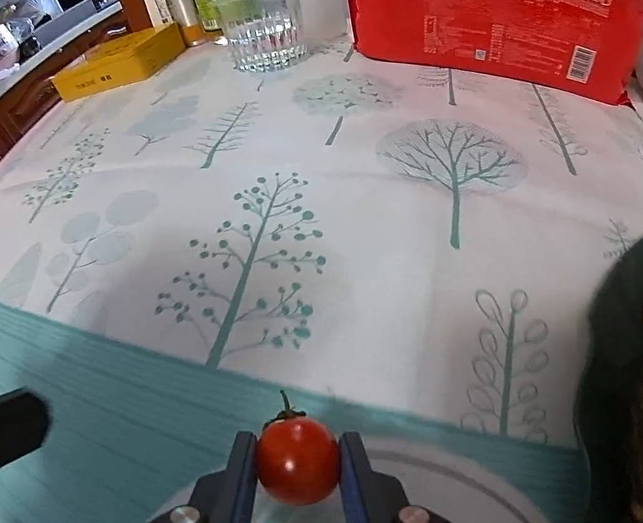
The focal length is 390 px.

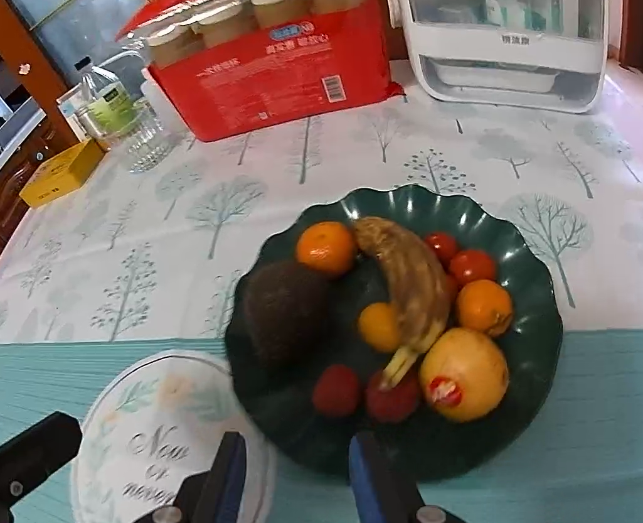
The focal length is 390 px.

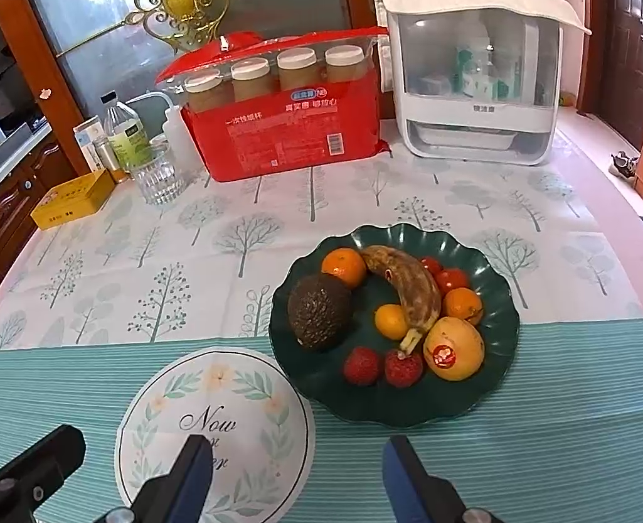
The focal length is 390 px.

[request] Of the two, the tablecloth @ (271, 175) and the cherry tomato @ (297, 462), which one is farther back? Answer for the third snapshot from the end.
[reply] The tablecloth
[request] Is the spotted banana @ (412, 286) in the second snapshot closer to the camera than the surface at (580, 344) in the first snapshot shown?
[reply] No
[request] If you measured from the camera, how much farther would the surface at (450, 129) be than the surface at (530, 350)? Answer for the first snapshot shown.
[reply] 10.5 centimeters
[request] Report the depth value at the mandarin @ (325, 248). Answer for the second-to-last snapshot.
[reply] 28.9 centimeters
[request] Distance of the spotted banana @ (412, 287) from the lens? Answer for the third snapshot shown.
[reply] 32.3 centimeters
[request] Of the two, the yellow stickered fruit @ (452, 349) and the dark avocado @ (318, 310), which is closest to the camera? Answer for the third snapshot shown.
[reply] The yellow stickered fruit
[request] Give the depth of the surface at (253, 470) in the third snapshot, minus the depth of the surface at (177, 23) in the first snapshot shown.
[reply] -15.2 centimeters
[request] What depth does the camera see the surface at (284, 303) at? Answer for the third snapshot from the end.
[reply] 17.6 centimeters
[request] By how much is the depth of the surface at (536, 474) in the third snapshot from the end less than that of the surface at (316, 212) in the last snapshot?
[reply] 41.1 centimeters
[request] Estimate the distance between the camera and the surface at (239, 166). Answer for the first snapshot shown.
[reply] 24.7 centimeters
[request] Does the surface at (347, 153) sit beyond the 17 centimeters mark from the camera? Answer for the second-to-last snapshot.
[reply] Yes
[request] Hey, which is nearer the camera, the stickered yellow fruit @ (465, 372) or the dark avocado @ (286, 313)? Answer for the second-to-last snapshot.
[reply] The stickered yellow fruit
